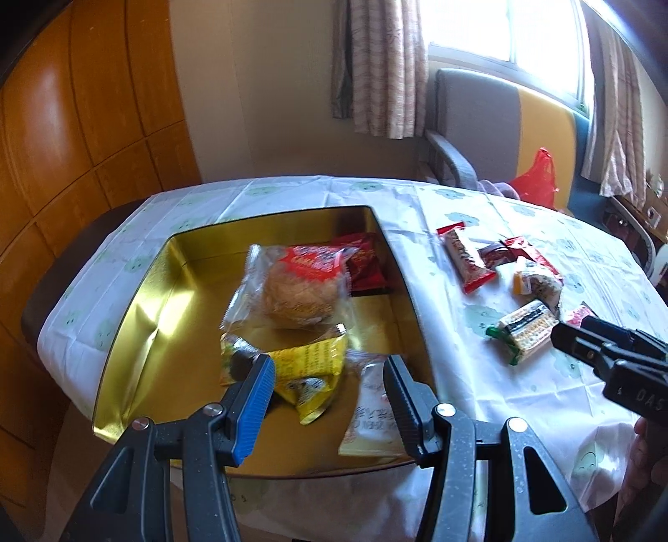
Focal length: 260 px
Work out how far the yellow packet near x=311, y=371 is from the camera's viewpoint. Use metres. 0.176 m
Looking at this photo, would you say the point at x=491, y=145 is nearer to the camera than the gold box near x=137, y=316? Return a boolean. False
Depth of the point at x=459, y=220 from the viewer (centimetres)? 38.1 cm
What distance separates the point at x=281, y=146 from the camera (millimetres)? 1324 mm
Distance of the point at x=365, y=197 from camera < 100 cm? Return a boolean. True
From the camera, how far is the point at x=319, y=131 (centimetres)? 122.4 cm
